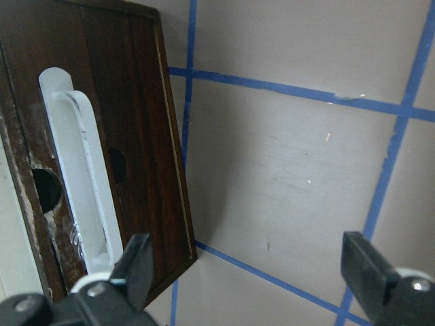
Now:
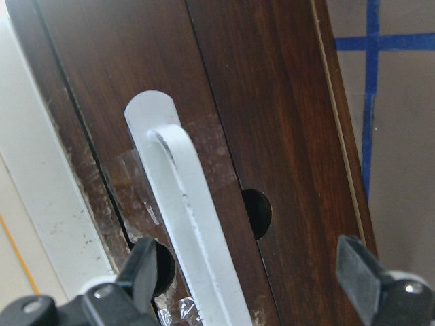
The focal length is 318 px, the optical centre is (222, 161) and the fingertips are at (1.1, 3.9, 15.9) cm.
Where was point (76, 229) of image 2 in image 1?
out of view
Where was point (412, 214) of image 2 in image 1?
[209, 177]
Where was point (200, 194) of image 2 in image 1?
[93, 133]
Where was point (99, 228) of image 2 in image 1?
[12, 152]
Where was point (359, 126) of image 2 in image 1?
[181, 122]
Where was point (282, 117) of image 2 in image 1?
[136, 106]
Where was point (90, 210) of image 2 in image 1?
[5, 139]
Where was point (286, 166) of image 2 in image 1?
[137, 138]
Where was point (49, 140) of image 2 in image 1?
out of view
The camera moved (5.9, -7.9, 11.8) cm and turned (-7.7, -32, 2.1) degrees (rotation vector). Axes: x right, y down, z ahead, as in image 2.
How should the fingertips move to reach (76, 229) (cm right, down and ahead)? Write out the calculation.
In image 1: out of view, so can't triangulate
Depth: about 17.9 cm
Right of the camera = (x - centre x) * depth / focal length = (76 - 222) * 17.9 / 318 = -8.2 cm
Down from the camera = (y - centre y) * depth / focal length = (229 - 161) * 17.9 / 318 = 3.8 cm
From the fingertips = (right, down, depth) - fingertips = (-8.2, 3.8, 17.9) - (1.1, 3.9, 15.9) = (-9.3, -0.1, 2.0) cm
Would the fingertips close on that exact spot? no
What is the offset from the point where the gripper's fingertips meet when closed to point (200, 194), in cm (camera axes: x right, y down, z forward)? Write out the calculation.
In image 1: (93, 133)
Lens distortion: small
Without the rotation = (93, 133) rotated by (7.7, 32, -2.1) degrees = (275, 92)
Disparity in y = 92 - 194 = -102 px
Pixels from centre = 92 - 161 = -69 px
Depth = (focal length * move down - pixels from centre * move ahead) / disparity = (318 * (-7.9) - (-69) * 11.8) / (-102) = (-2512.2 - (-814.2)) / (-102) = -1698 / (-102) = 16.6 cm
Right of the camera = (x - centre x) * depth / focal length = (200 - 222) * 16.6 / 318 = -1.1 cm
Down from the camera = (y - centre y) * depth / focal length = (194 - 161) * 16.6 / 318 = 1.7 cm
From the fingertips = (right, down, depth) - fingertips = (-1.1, 1.7, 16.6) - (1.1, 3.9, 15.9) = (-2.2, -2.2, 0.7) cm
Would the fingertips close on that exact spot? no
